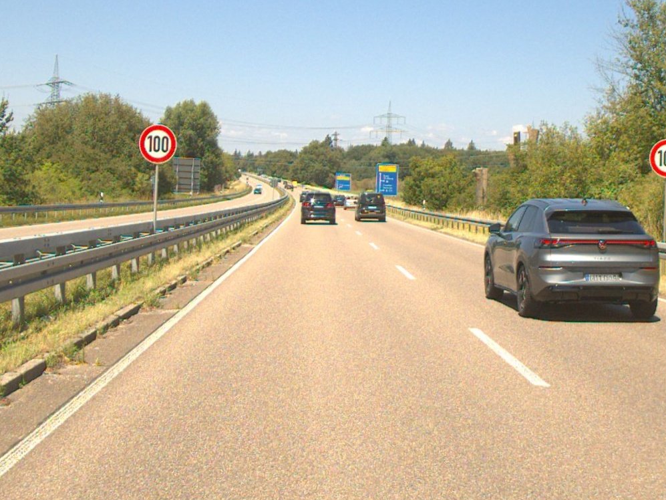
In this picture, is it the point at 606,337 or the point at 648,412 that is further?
the point at 606,337

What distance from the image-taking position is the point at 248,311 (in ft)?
47.7

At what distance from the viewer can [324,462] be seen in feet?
20.6

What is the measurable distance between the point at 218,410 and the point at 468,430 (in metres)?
1.82

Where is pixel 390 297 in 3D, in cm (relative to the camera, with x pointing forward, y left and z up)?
(1677, -89, -69)

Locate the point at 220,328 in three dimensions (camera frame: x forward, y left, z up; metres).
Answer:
(12.55, 1.30, -0.87)

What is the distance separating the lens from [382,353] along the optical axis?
10.6 m

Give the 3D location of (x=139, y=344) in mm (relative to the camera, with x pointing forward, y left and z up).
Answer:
(11312, 2020, -932)

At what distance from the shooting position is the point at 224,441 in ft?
22.5

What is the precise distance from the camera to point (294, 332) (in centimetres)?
1225

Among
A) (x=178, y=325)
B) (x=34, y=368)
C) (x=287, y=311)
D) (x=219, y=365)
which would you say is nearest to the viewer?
(x=34, y=368)

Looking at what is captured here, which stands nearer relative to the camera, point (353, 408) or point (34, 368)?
point (353, 408)

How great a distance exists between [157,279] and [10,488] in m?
11.4

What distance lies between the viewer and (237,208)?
4510 centimetres

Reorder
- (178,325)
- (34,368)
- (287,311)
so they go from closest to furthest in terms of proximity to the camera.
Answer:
(34,368), (178,325), (287,311)

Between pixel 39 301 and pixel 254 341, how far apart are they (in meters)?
3.59

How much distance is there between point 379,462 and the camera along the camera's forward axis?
6.29 m

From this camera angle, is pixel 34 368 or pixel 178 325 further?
pixel 178 325

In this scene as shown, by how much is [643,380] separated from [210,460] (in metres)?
4.57

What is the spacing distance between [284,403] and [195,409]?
674 millimetres

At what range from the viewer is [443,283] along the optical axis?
1952 centimetres

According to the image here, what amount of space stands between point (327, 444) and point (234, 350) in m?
4.27

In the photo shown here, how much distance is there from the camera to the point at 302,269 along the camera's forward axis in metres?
22.8
